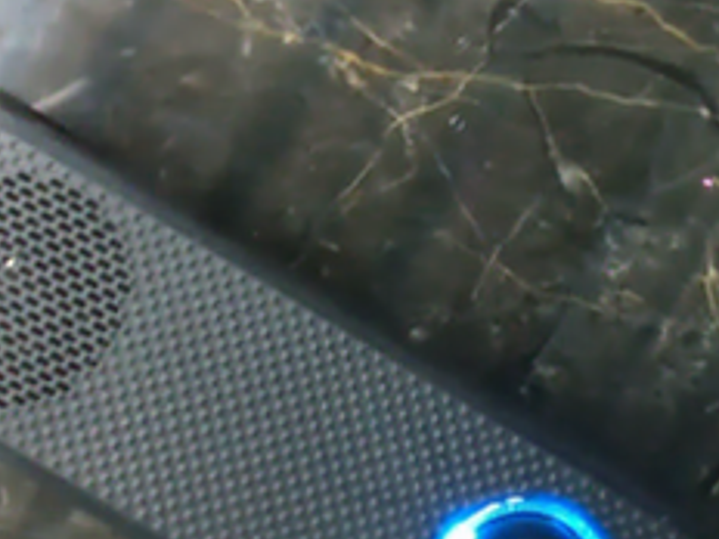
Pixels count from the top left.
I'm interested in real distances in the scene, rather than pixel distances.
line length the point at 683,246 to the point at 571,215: 2.7 centimeters
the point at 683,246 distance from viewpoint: 31.6 centimeters
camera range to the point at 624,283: 31.9 centimeters
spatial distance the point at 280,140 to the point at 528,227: 6.1 centimeters
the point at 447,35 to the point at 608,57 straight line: 3.7 centimeters
